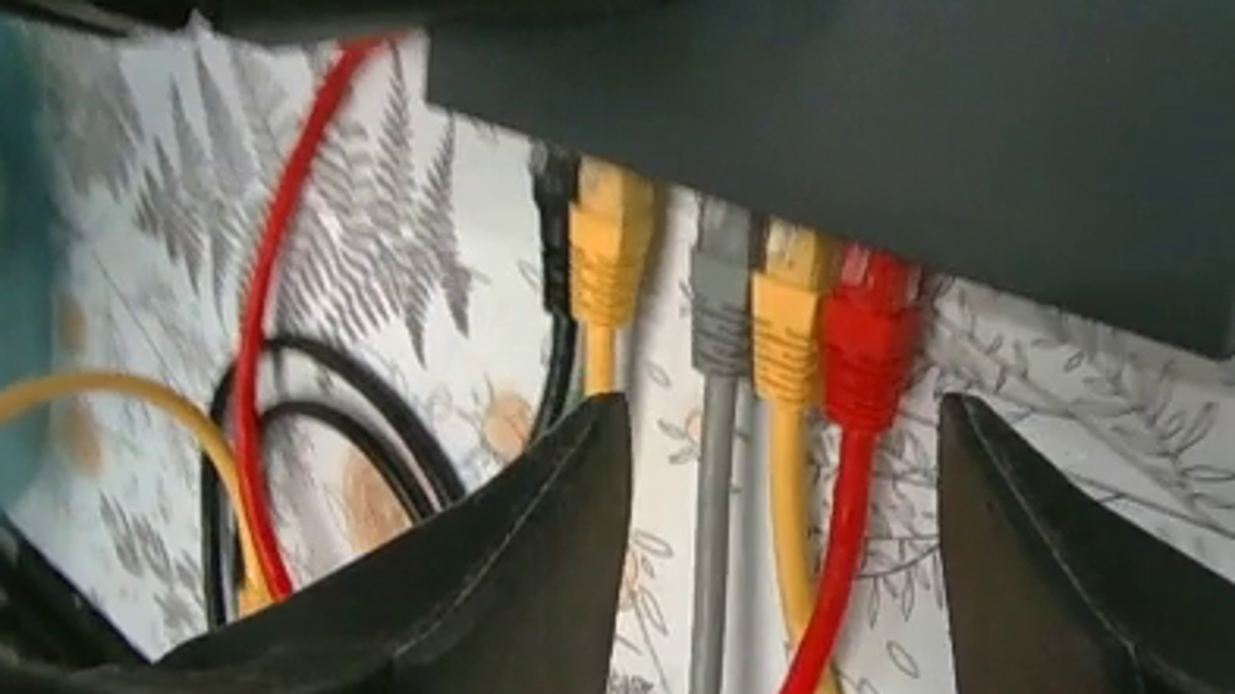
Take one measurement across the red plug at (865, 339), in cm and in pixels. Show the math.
True size: about 1.4 cm
Edge pixels: (824, 339), (916, 339)
Apparent size = 916 - 824 = 92 px
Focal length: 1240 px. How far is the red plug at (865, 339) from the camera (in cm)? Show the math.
Depth = focal length * true size / apparent size = 1240 * 1.4 / 92 = 18.9 cm
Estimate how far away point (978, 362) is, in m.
0.20
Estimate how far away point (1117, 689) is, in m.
0.07
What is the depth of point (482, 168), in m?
0.27
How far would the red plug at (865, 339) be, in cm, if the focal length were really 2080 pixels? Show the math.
Depth = focal length * true size / apparent size = 2080 * 1.4 / 92 = 31.7 cm
